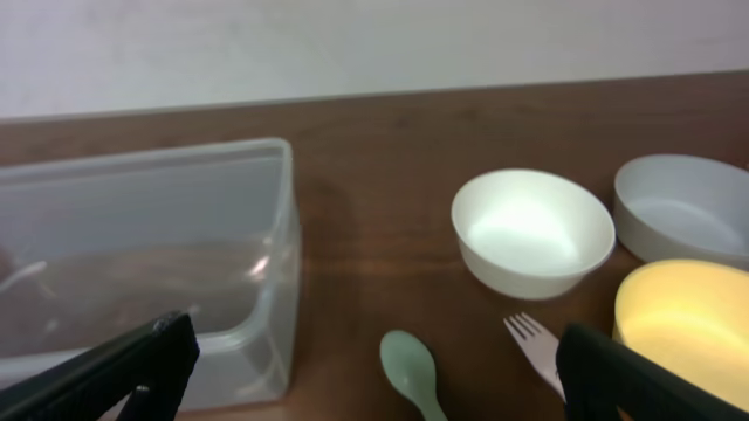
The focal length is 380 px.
<question>Gripper needs to go left or right to reach the white bowl @ column 531, row 221?</question>
<answer>Right.</answer>
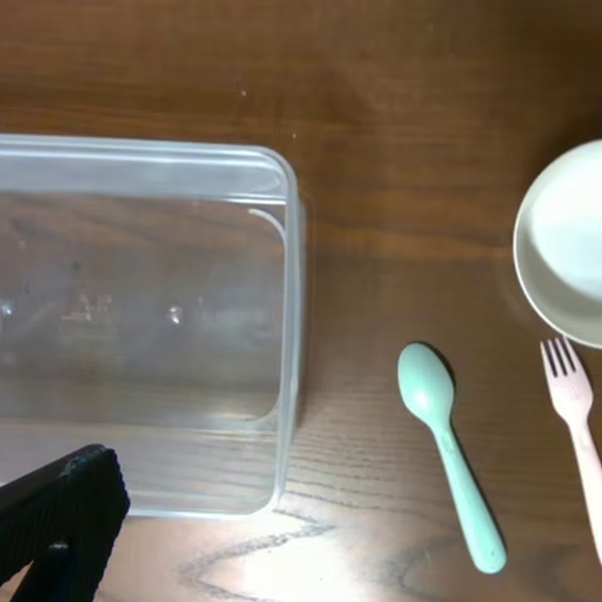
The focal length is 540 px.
<question>Gripper needs to go left or right to reach the container @ column 72, row 266?</question>
<answer>Left.</answer>
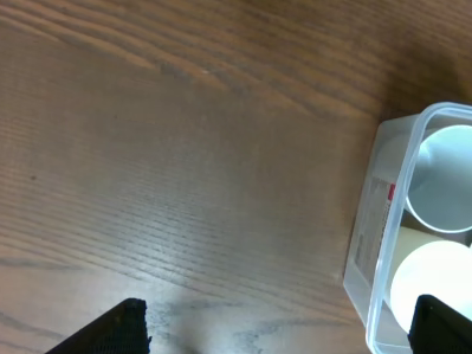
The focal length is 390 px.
<question>Gripper needs to go left or right to reach the pale white cup @ column 438, row 268?</question>
<answer>Right.</answer>
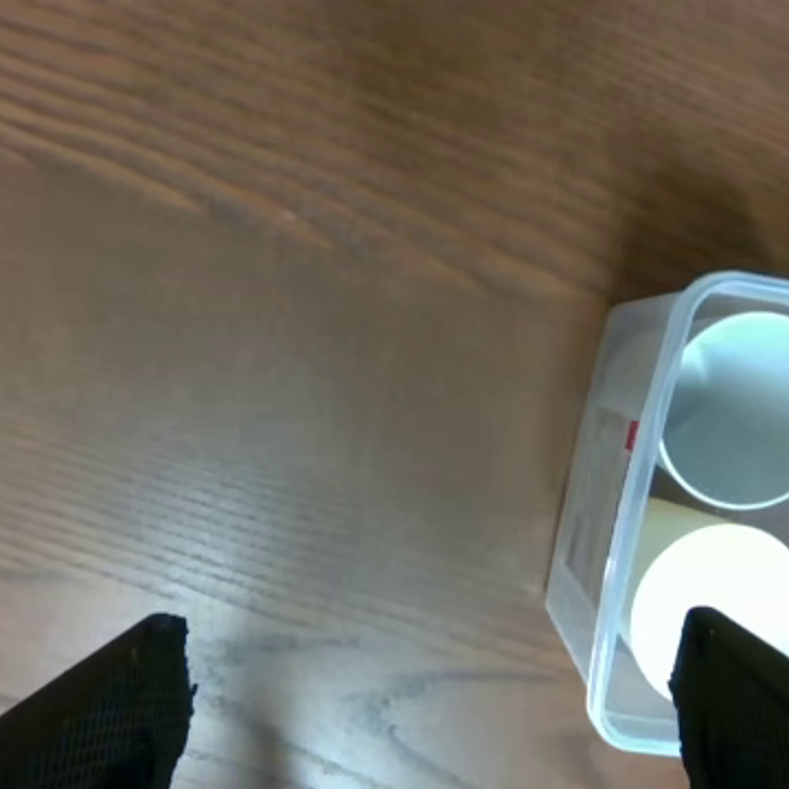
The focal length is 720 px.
<question>Gripper needs to go left or right to reach the white cup @ column 711, row 562?</question>
<answer>Right.</answer>
